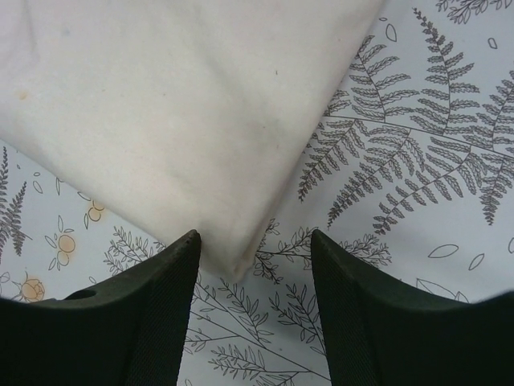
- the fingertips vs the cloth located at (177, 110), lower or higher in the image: lower
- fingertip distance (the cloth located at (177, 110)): 7 cm
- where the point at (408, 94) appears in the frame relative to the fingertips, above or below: above
